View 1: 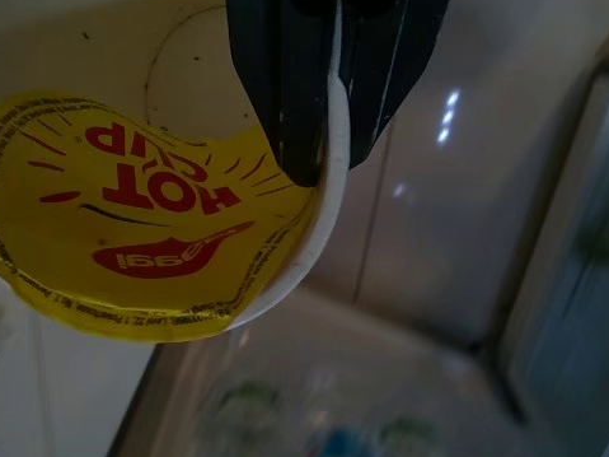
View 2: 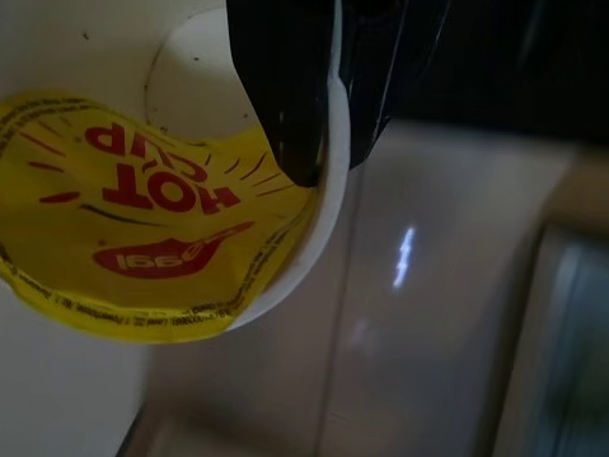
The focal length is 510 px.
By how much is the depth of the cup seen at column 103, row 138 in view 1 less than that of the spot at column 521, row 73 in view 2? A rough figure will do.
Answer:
549 mm
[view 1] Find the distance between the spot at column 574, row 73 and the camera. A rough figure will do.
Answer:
733 mm
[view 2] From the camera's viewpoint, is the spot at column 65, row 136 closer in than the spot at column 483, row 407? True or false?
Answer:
True
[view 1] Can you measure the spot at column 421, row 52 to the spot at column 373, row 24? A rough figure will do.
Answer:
8 mm
